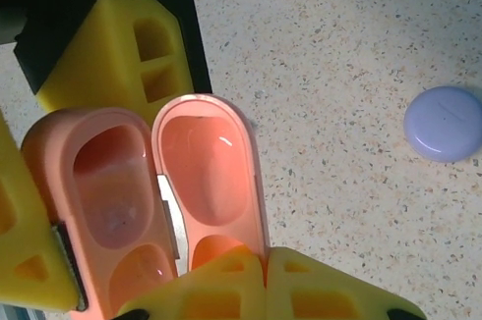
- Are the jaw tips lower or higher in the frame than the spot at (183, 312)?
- higher
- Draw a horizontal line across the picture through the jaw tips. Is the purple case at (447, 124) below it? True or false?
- false
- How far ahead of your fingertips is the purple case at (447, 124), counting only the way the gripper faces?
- 145 millimetres
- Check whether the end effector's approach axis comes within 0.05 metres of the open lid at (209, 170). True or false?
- true
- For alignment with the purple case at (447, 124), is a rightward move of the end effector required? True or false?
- true
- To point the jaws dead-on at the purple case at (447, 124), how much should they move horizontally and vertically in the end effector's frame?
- right by 113 millimetres; down by 32 millimetres
